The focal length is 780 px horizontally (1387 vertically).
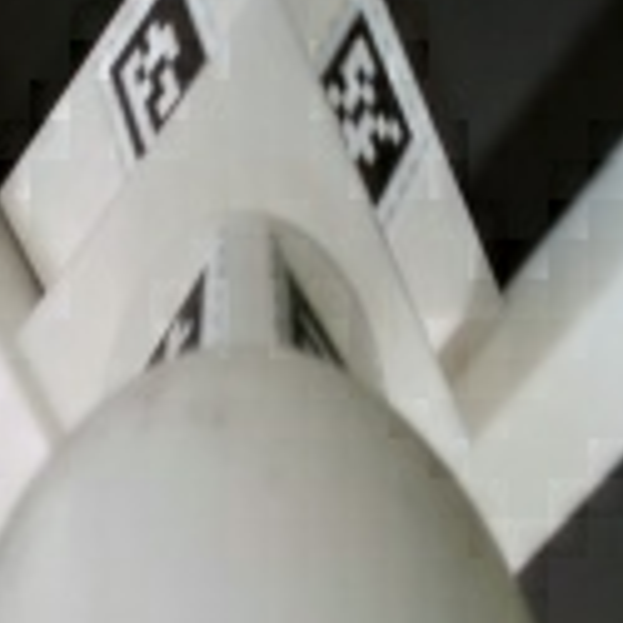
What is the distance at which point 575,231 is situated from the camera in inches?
7.73

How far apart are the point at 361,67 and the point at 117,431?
0.422 ft

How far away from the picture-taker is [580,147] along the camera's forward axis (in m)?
0.20

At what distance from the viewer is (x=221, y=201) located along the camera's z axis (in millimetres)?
136

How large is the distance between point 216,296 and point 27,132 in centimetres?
10.3

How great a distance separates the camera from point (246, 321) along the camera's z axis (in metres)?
0.09

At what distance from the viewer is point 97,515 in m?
0.06

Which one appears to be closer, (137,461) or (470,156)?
(137,461)

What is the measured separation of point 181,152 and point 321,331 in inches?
1.38

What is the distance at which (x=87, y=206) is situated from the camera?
0.19 metres

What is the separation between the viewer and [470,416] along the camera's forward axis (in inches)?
7.31

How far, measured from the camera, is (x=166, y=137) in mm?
134

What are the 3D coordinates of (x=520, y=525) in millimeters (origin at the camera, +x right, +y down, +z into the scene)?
(47, 27, 182)

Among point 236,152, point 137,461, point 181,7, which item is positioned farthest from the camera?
point 181,7

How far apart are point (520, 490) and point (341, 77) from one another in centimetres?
6.6

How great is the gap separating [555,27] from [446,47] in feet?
0.08

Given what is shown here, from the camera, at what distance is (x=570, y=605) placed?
0.719 feet

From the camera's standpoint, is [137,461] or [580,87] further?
[580,87]

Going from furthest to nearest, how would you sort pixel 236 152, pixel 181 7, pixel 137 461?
pixel 181 7 → pixel 236 152 → pixel 137 461

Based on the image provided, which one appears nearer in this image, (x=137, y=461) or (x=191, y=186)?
(x=137, y=461)

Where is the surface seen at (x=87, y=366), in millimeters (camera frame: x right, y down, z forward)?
(-41, 6, 140)

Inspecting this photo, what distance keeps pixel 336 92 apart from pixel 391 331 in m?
0.05

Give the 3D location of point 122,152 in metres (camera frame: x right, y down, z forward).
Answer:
(-0.044, -0.021, 0.183)
